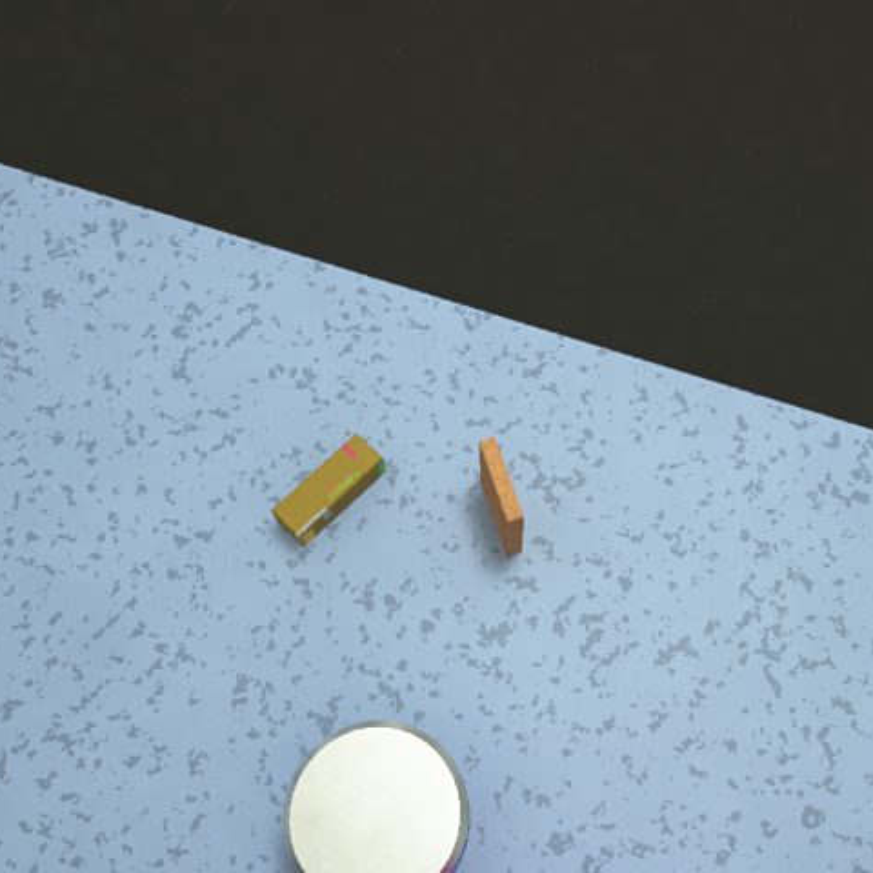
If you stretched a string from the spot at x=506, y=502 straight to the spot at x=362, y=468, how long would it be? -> approx. 9 cm
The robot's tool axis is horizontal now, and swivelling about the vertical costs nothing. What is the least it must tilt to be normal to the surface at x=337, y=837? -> approx. 90°
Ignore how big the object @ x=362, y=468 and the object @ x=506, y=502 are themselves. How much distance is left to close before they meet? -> approx. 5 cm
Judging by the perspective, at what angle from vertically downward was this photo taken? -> approx. 23°
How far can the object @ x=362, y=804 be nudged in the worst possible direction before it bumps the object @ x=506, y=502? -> approx. 10 cm
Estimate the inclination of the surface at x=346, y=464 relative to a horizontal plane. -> approx. 0°
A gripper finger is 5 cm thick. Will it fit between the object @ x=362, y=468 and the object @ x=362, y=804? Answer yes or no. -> yes
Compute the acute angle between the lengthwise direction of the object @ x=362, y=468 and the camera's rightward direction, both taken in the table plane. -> approx. 45°
